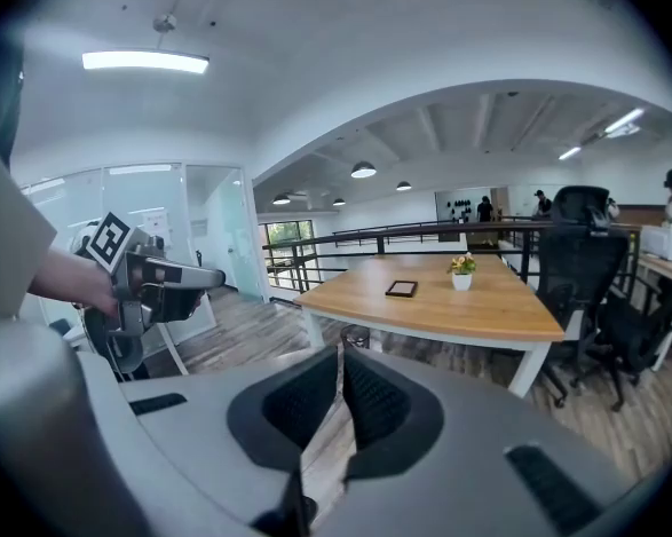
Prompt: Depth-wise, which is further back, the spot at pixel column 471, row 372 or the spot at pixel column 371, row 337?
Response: the spot at pixel column 371, row 337

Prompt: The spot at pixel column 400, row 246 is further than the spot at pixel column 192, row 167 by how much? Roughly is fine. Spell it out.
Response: four hundred sixty-seven centimetres

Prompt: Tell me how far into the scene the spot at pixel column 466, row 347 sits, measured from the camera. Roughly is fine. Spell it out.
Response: one hundred fifteen centimetres

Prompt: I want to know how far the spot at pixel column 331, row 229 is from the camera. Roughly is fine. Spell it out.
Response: seven hundred eleven centimetres

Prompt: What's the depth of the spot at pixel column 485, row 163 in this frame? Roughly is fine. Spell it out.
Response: three hundred seventy-six centimetres

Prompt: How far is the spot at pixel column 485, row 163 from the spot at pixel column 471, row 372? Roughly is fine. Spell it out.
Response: six hundred eleven centimetres

